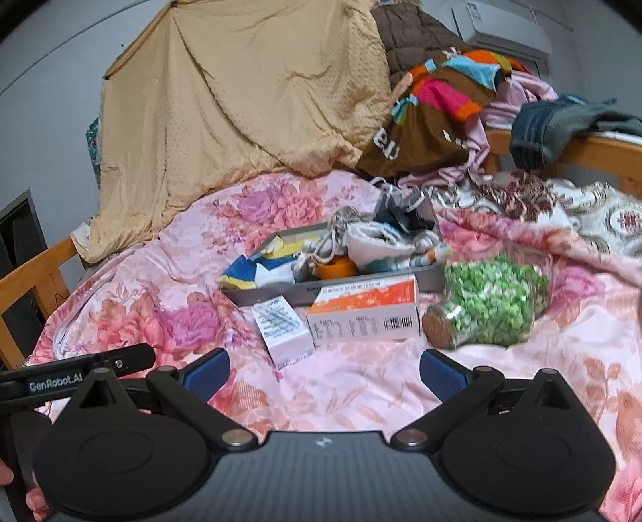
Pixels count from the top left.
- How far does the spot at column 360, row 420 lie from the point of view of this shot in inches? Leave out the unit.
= 9.2
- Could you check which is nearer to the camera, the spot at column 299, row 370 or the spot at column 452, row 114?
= spot at column 299, row 370
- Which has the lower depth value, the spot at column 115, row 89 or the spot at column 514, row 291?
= spot at column 514, row 291
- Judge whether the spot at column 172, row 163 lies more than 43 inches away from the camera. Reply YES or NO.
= NO.
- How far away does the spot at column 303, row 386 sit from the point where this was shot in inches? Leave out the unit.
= 11.4
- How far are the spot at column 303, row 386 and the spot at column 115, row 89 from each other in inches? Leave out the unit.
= 56.0
